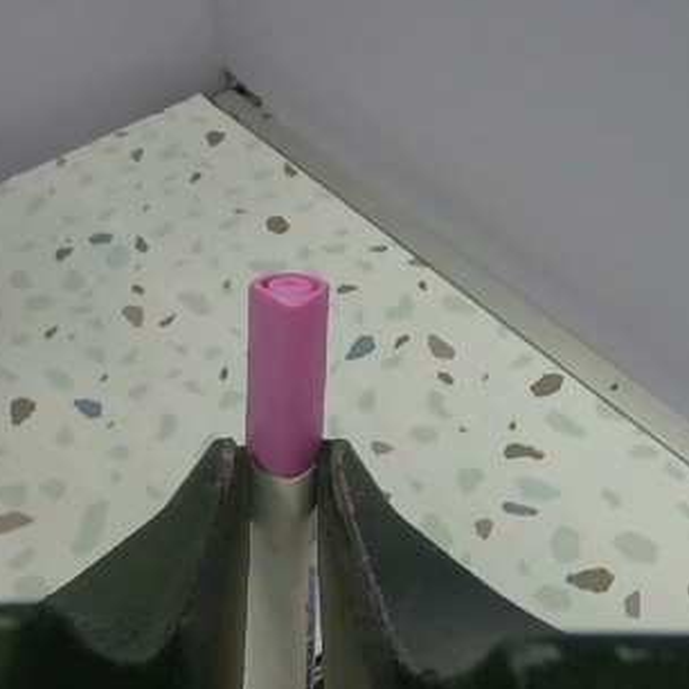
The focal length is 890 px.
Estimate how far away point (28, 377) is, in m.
0.508
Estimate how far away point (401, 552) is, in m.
0.096
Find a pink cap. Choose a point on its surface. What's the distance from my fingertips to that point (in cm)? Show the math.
Where the fingertips would meet: at (281, 462), depth ≈ 14.9 cm
Pink cap: at (284, 302), depth ≈ 13.0 cm
Forward = object depth - fingertip depth = 13.0 - 14.9 = -1.9 cm
Right of the fingertips ≈ 0.1 cm
Down from the fingertips ≈ -2.6 cm
Straight-line distance = √(forward² + right² + down²) = √((-1.9)² + 0.1² + (-2.6)²) = 3.2 cm
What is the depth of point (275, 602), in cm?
15.1
